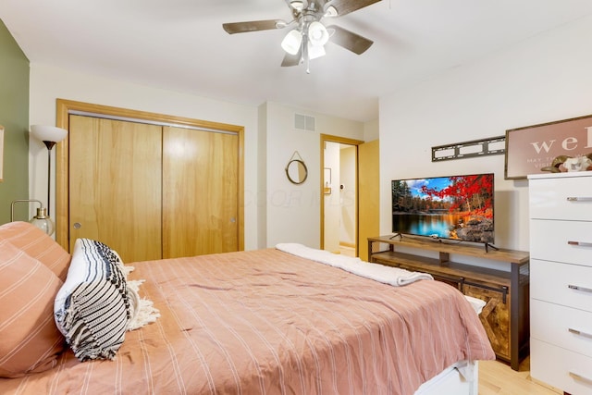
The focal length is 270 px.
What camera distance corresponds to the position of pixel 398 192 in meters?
2.88

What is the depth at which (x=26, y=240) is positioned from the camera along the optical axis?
1.19 m

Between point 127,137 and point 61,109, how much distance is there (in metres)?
0.57

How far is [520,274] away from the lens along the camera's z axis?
1976 mm

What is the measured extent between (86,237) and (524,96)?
13.7ft

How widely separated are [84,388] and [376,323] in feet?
3.00

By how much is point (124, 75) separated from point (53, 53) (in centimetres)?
54

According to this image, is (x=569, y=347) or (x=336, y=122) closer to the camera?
(x=569, y=347)

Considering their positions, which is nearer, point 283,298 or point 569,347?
point 283,298

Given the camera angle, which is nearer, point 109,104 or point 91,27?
point 91,27

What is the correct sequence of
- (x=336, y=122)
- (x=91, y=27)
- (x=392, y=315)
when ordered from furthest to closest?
1. (x=336, y=122)
2. (x=91, y=27)
3. (x=392, y=315)

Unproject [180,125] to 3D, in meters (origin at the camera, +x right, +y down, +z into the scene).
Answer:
(-1.36, -0.85, 3.24)

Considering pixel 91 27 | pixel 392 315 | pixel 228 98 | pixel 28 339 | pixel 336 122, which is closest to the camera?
pixel 28 339

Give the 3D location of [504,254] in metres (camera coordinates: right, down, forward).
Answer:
(1.56, 0.43, 2.04)

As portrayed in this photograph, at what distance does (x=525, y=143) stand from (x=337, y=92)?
1.88 meters

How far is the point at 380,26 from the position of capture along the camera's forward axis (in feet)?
6.48

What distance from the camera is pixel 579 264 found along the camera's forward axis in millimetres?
1614

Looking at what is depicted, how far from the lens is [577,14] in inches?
73.7

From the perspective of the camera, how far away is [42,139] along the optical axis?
7.31 feet

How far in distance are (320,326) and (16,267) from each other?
3.26 feet

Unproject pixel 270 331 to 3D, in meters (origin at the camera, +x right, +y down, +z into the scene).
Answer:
(-0.09, 0.48, 0.97)

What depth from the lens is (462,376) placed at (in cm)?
143

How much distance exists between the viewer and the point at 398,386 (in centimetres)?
104
